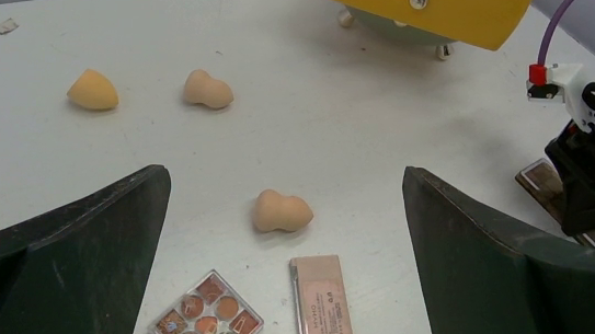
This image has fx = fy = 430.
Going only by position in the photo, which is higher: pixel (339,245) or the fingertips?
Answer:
The fingertips
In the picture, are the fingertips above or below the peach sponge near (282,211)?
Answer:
Above
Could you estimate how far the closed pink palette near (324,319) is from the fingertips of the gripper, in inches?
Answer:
10.4 inches
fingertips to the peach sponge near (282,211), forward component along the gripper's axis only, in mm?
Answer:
111 millimetres
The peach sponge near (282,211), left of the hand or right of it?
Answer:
Left
